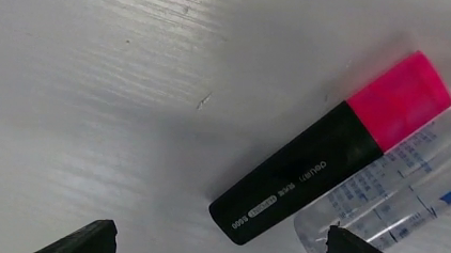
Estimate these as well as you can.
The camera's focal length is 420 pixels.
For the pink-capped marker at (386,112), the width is 1.0in.
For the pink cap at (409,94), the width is 1.3in.
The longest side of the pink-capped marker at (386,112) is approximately 4.1in.
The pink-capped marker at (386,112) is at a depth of 6.2in.
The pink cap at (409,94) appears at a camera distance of 6.1in.
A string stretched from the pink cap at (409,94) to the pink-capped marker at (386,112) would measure 0.4in.
